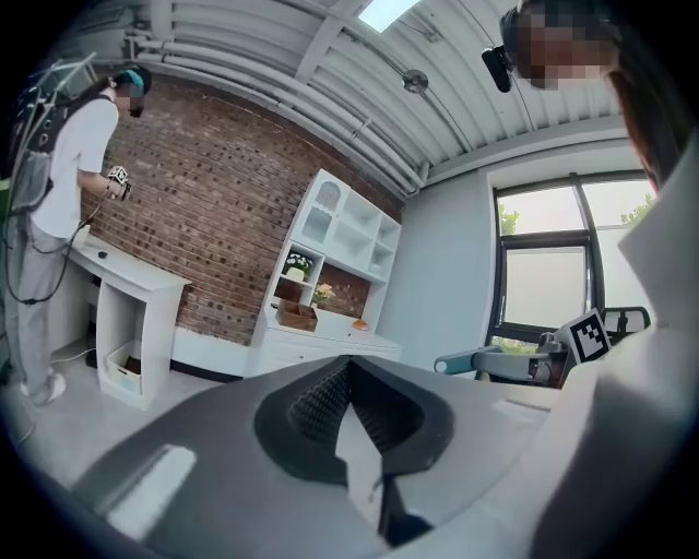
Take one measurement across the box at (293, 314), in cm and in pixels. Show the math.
True span ≈ 21.0 cm
Opposite edges: (278, 311), (317, 321)
Span in the image = √((317 - 278)² + (321 - 311)²) = 40 px
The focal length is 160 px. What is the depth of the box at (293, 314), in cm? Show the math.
Distance = focal length · true span / span in the image = 160 · 21.0 / 40 = 84.0 cm
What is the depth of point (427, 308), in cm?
153.0
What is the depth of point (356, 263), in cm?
159.2
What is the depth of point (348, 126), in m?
1.36
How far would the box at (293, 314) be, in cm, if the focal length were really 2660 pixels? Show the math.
Distance = focal length · true span / span in the image = 2660 · 21.0 / 40 = 1396.5 cm
